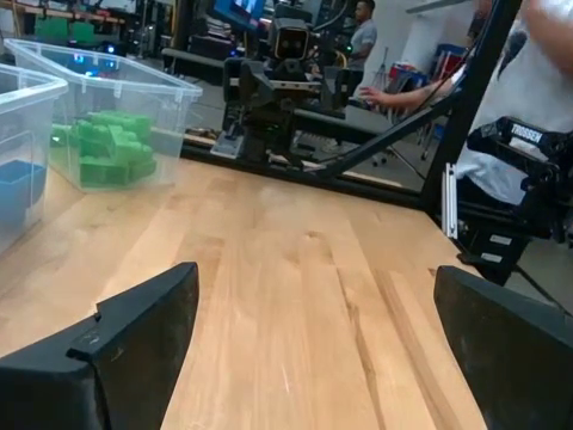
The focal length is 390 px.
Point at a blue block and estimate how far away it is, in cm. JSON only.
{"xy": [10, 185], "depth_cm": 34.1}
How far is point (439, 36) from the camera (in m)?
4.359
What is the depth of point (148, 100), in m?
0.502
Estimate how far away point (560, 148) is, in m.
0.735
